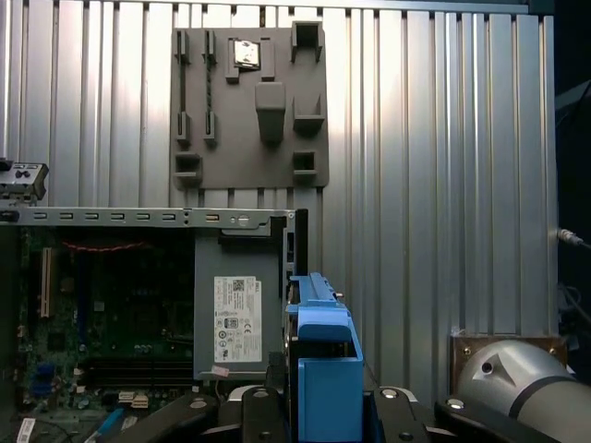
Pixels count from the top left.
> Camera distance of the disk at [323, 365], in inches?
Around 4.5 inches.
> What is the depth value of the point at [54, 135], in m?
Around 0.486 metres.
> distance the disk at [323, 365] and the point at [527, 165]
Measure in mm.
Around 527 millimetres.
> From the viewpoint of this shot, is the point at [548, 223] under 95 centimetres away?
Yes.
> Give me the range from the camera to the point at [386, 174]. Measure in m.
Around 0.502 metres.
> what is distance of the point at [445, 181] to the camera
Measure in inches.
Around 19.9 inches.
